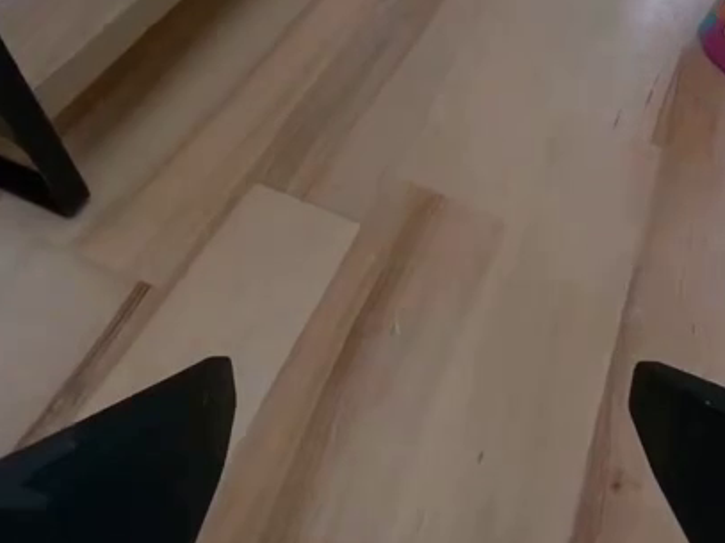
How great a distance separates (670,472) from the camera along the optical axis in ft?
0.303

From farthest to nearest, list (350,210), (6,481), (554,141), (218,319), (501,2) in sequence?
1. (501,2)
2. (554,141)
3. (350,210)
4. (218,319)
5. (6,481)

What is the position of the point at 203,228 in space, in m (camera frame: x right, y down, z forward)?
(-0.053, -0.014, 0.198)

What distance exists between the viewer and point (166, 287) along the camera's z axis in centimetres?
18.5

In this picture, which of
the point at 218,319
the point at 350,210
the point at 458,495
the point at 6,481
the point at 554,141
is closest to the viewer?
the point at 6,481

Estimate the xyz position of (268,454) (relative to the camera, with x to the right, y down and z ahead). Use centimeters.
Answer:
(-2.6, 5.1, 15.9)

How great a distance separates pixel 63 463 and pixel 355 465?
10.4 cm

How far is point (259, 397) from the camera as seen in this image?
0.550 ft

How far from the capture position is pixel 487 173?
0.715 feet

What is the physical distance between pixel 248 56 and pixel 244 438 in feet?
0.526

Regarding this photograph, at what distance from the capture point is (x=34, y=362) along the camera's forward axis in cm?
17.0

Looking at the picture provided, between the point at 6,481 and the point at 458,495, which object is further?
the point at 458,495

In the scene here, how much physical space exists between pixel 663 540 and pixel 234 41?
0.239 m

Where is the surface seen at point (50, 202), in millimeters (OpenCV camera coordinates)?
(-102, -23, 195)

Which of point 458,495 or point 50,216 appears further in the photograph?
point 50,216

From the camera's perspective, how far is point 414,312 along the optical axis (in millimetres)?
185

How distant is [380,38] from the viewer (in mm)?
255

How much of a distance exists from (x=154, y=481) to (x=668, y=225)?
0.199 metres

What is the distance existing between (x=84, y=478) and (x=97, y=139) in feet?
0.597

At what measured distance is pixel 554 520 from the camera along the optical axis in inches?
6.01

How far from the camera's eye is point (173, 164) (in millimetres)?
212

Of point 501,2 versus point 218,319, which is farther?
point 501,2

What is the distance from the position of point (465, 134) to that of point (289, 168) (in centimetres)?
7.1
